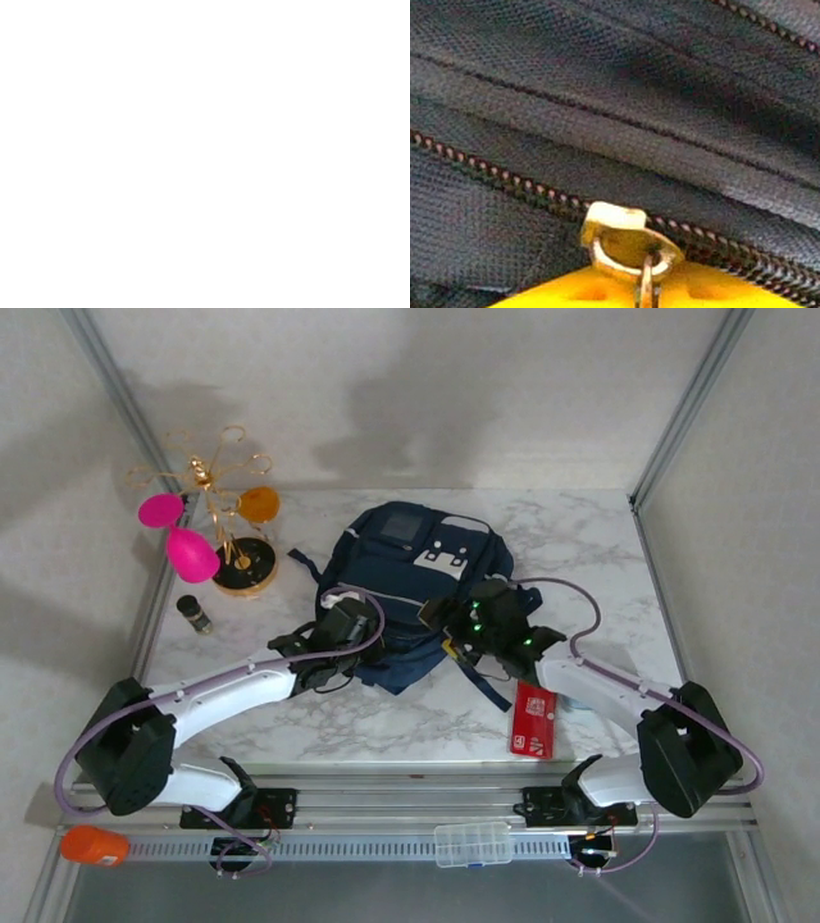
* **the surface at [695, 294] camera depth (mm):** 81
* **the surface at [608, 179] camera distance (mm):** 93
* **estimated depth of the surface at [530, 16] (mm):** 88
